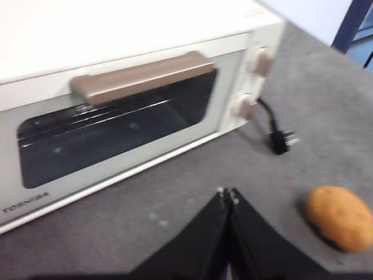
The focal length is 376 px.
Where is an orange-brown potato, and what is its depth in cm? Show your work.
Position in the image: (340, 216)
Edge pixels: (320, 238), (360, 198)
Span in pixels = sqrt((360 - 320)**2 + (238 - 198)**2) = 57 px
Actual span ~ 7.4 cm
Distance from the camera = focal length * actual span / span in pixels = 376 * 7.4 / 57 = 48.8 cm
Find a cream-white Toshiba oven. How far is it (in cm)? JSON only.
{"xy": [106, 71], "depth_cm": 31.7}
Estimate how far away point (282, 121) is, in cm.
66.1
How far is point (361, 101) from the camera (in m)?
0.787
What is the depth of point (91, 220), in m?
0.425
